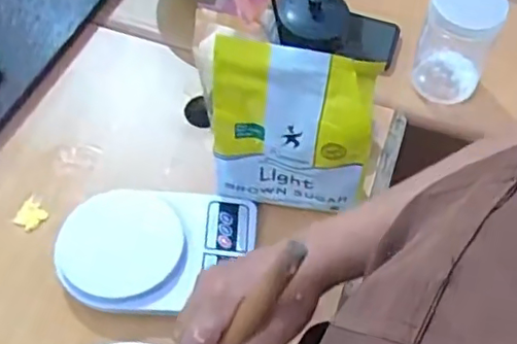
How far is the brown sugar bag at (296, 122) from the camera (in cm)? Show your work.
Edges: (297, 48), (297, 208)
Physical size ≈ 16.3 cm
Size in the image = 208 - 48 = 160 px
Focal length ≈ 620 px
Distance from the camera = focal length · physical size / size in the image = 620 · 16.3 / 160 = 63.2 cm
